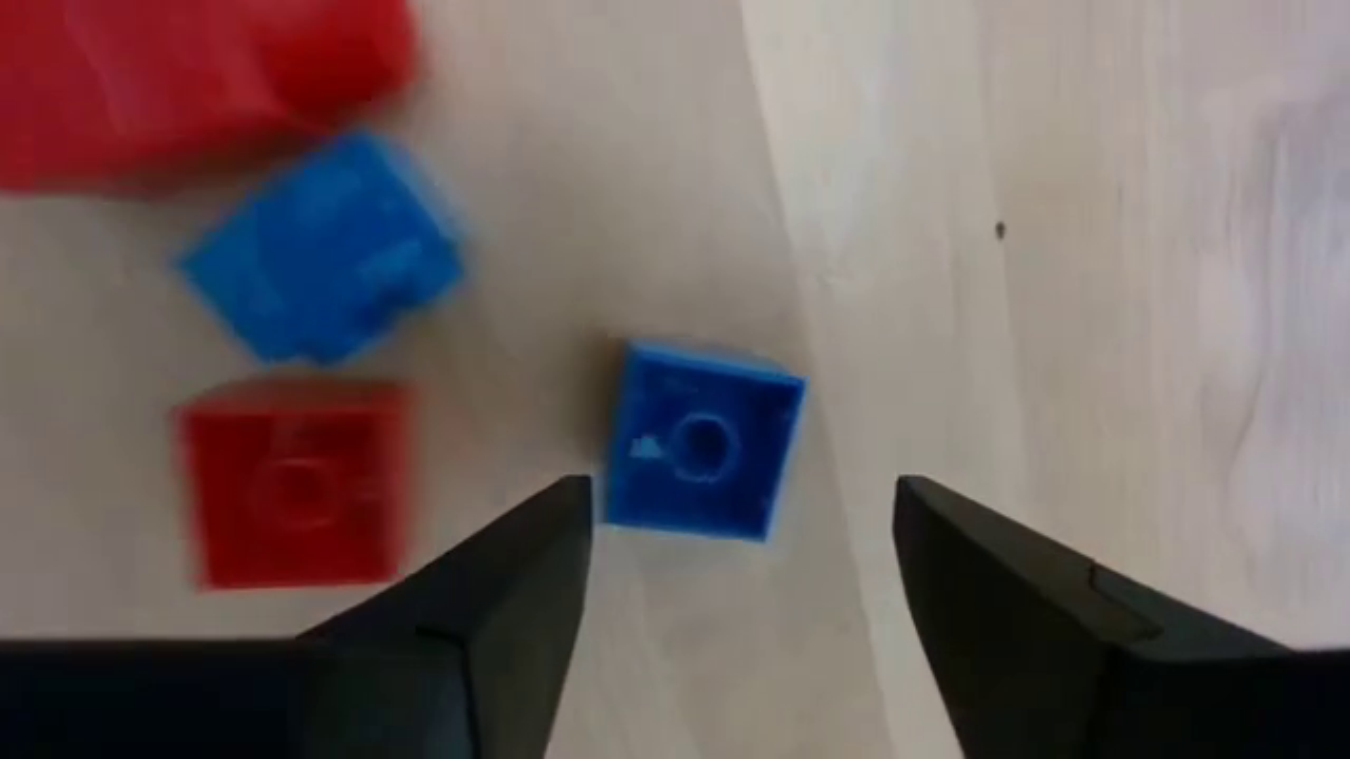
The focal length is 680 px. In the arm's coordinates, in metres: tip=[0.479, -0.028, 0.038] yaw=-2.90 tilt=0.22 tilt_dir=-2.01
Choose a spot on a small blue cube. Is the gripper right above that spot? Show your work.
Small blue cube: pixel (703, 439)
Going straight down, the gripper lands at: (717, 456)
Offset right in the image ~ -0.002 m
Offset up in the image ~ 0.003 m
Image right, in the arm's axes = (cos(yaw), sin(yaw)) = (cos(-2.90), sin(-2.90)) = (-0.971, -0.239)
Image up, in the arm's axes = (-sin(yaw), cos(yaw)) = (0.239, -0.971)
Move = offset right * image right + offset up * image up = -0.002 * (-0.971, -0.239) + 0.003 * (0.239, -0.971) = (0.003, -0.002) m
Target = tip + move = (0.479, -0.028) + (0.003, -0.002) = (0.482, -0.030) m
Distance to move = sqrt(0.003**2 + (-0.002)**2) = 0.004 m
Lined up (within 0.02 m)? 0.004 < 0.02, so yes
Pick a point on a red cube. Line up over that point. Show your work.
Red cube: pixel (294, 483)
Going straight down, the gripper lands at: (717, 456)
Offset right in the image ~ -0.075 m
Offset up in the image ~ -0.001 m
Image right, in the arm's axes = (cos(yaw), sin(yaw)) = (cos(-2.90), sin(-2.90)) = (-0.971, -0.239)
Image up, in the arm's axes = (-sin(yaw), cos(yaw)) = (0.239, -0.971)
Move = offset right * image right + offset up * image up = -0.075 * (-0.971, -0.239) + (-0.001) * (0.239, -0.971) = (0.073, 0.019) m
Target = tip + move = (0.479, -0.028) + (0.073, 0.019) = (0.552, -0.009) m
Distance to move = sqrt(0.073**2 + 0.019**2) = 0.075 m
Lined up already (within 0.02 m)? 0.075 >= 0.02, so no
